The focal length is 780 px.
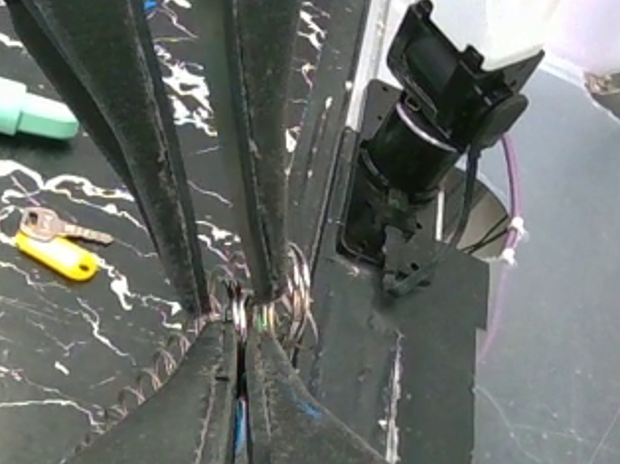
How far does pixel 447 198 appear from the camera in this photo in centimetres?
60.7

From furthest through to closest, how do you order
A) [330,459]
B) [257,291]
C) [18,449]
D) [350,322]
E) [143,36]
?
[350,322]
[18,449]
[257,291]
[143,36]
[330,459]

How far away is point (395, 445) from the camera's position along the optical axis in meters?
0.446

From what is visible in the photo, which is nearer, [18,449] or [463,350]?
[18,449]

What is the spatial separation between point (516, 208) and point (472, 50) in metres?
0.198

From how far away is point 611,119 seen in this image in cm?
79.4

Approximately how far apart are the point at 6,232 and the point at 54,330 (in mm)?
68

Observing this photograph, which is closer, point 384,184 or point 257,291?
point 257,291

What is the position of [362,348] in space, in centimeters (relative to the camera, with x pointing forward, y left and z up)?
(48.4, -3.2, -7.3)

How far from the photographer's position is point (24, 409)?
0.369 m

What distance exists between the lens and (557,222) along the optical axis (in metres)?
0.650

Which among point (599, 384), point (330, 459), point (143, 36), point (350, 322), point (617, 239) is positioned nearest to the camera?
point (330, 459)

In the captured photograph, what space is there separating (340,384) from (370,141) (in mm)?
201

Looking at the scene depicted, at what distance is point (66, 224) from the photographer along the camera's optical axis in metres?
0.442

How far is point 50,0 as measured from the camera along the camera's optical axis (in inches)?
4.39

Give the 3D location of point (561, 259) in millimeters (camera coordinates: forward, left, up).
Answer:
(620, -196, -22)

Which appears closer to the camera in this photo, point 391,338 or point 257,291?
point 257,291

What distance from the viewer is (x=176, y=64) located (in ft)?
1.894

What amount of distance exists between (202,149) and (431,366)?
21.0 cm

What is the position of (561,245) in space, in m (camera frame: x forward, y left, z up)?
(0.631, -0.199, -0.011)

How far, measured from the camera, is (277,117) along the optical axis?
131mm

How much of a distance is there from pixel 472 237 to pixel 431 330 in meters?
0.106

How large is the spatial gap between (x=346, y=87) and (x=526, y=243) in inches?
7.56
